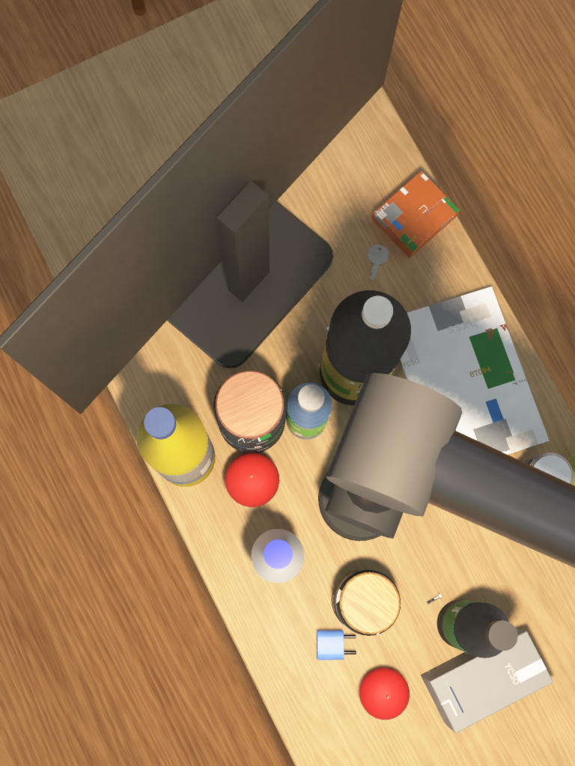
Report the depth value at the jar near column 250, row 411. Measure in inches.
44.9 inches
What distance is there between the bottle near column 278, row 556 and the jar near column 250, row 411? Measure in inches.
7.8 inches
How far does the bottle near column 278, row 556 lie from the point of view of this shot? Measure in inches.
39.8 inches
